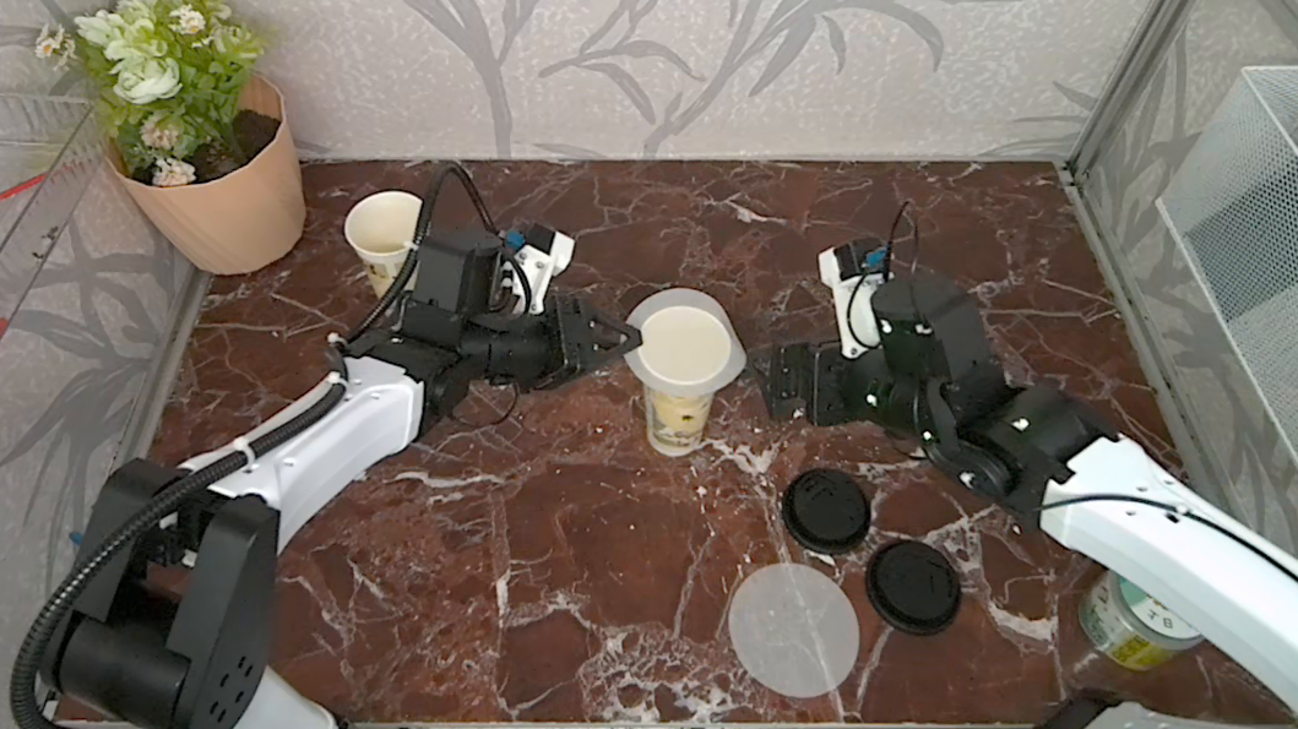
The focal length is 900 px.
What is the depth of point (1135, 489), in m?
0.519
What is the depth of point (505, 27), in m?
1.113
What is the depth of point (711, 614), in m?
0.858
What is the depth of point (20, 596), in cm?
85.9
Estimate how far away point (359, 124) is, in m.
1.220
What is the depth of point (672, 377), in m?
0.824
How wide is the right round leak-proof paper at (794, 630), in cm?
11.8
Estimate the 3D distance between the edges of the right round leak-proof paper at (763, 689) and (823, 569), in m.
0.123
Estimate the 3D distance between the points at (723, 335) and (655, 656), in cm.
30.2
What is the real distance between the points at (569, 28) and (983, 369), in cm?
68.6
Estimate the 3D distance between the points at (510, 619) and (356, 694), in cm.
14.9
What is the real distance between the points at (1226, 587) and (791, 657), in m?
0.448
